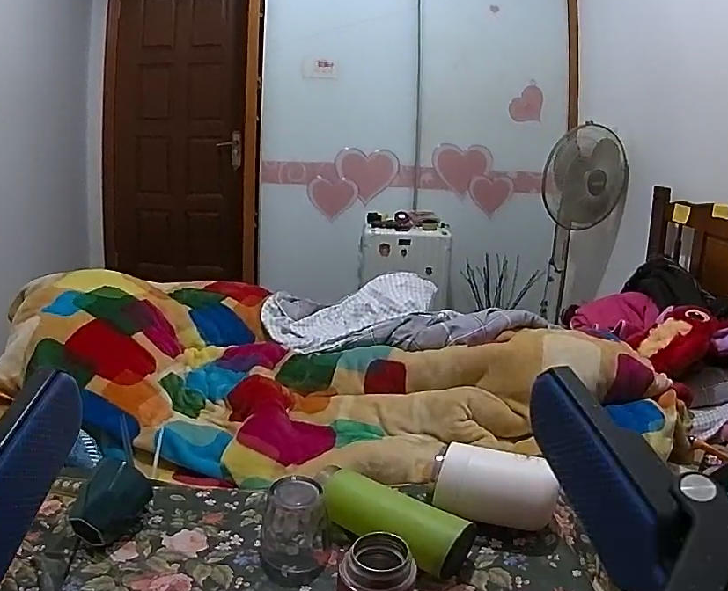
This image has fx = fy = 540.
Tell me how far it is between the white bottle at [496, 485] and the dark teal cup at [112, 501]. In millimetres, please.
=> My estimate is 404 millimetres.
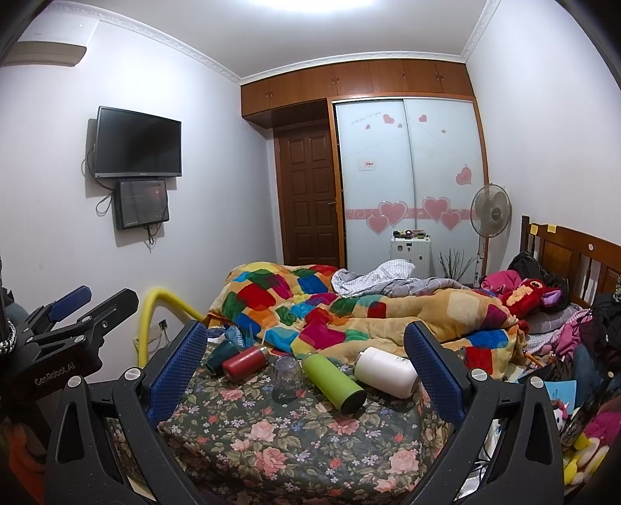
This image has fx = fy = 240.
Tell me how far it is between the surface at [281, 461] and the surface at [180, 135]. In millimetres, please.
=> My estimate is 1954 millimetres.
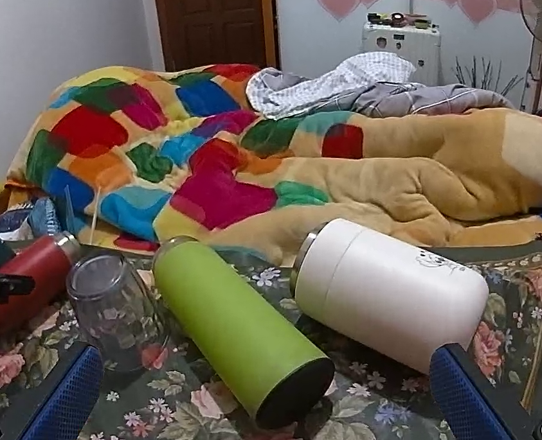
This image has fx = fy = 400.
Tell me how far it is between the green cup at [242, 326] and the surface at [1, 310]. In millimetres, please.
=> My estimate is 250 millimetres.
